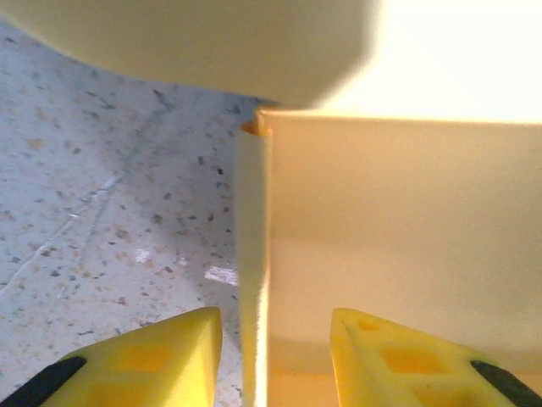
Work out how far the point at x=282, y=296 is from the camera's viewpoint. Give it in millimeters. 121
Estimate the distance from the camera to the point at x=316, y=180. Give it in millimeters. 107
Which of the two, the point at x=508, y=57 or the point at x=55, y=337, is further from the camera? point at x=55, y=337
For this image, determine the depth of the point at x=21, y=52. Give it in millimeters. 98
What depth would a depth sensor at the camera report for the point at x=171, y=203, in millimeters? 113
